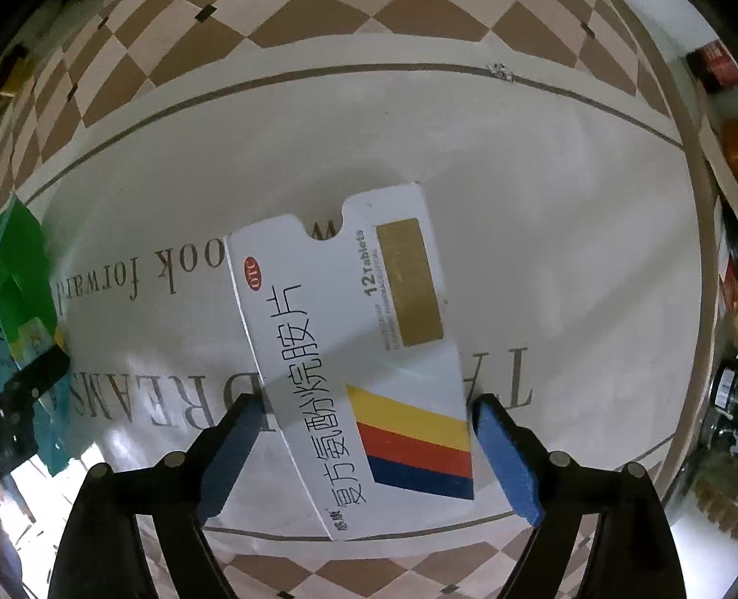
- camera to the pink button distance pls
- There isn't a pink button in this view.
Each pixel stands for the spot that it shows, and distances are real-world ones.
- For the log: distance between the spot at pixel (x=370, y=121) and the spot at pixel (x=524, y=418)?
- 5.7 inches.
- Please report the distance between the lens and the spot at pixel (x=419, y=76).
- 3.9 inches.
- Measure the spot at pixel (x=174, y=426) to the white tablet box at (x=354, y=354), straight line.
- 3.9 inches.
